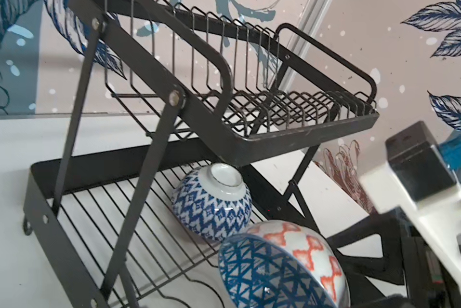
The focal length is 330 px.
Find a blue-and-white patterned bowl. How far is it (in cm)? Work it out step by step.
Position in the image: (211, 205)
Endpoints: (179, 219), (246, 186)
Size in the image = √((246 − 179)² + (219 − 186)²) = 75 px
True size ≈ 9.5 cm
Distance = focal length × true size / size in the image = 330 × 9.5 / 75 = 41.8 cm
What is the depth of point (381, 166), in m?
0.178
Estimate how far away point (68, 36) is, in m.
0.501
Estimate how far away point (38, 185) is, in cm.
33.4
